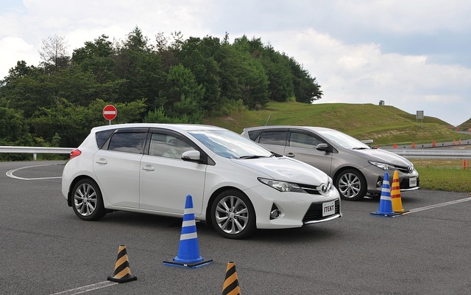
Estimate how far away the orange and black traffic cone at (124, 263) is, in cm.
582.0
